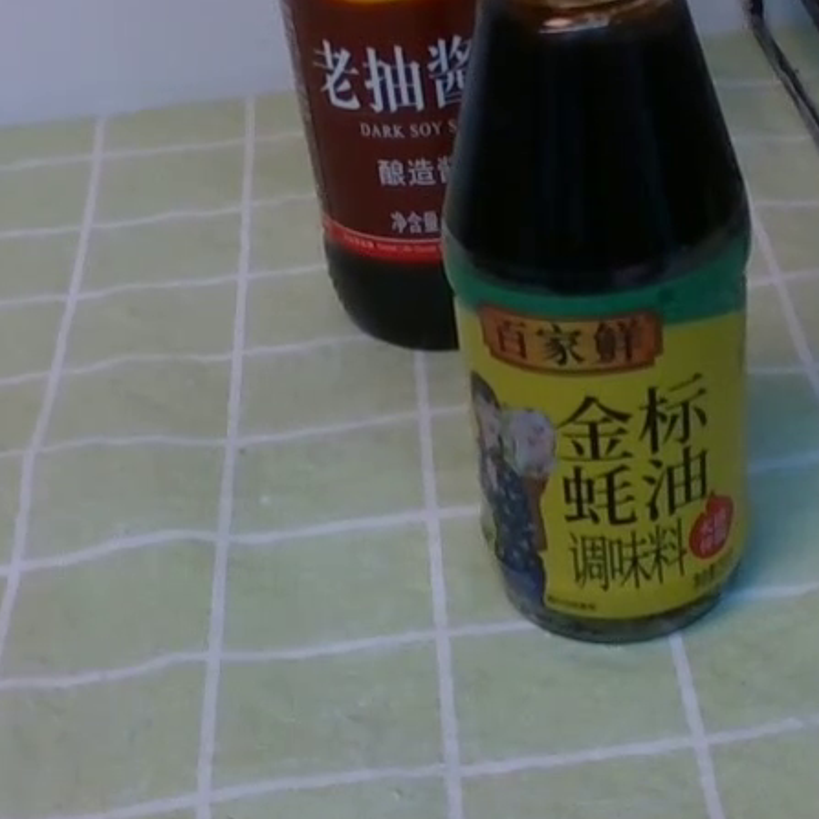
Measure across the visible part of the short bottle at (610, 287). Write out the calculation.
Physical size ≈ 5.2 cm
Edges: (453, 287), (744, 287)
Size in the image = 744 - 453 = 291 px
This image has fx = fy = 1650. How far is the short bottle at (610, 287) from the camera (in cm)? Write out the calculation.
Depth = focal length × physical size / size in the image = 1650 × 5.2 / 291 = 29.5 cm
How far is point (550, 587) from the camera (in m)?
0.328
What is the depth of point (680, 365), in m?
0.293
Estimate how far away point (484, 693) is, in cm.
32.9
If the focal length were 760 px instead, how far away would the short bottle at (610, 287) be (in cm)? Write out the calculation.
Depth = focal length × physical size / size in the image = 760 × 5.2 / 291 = 13.6 cm
